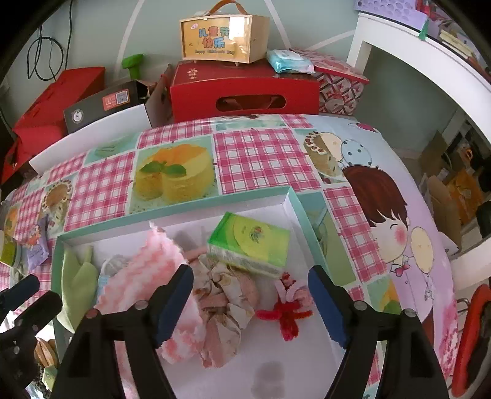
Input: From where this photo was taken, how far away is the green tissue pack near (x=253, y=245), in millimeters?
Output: 152 mm
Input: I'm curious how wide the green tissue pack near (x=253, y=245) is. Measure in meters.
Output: 0.044 m
